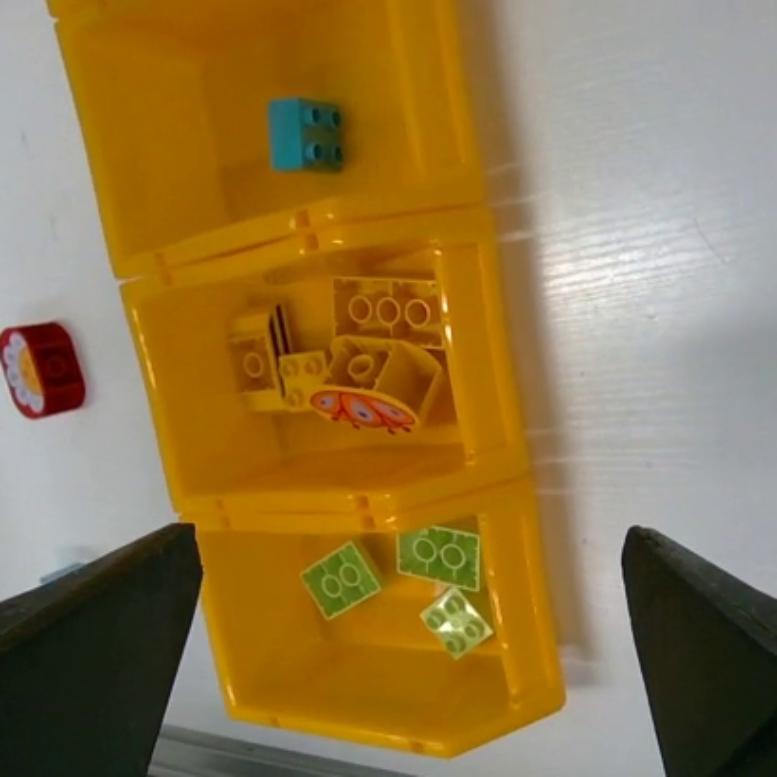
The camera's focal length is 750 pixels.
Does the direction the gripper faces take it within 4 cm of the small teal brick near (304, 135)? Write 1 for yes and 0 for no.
0
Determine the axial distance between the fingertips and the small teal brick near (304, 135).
252 mm
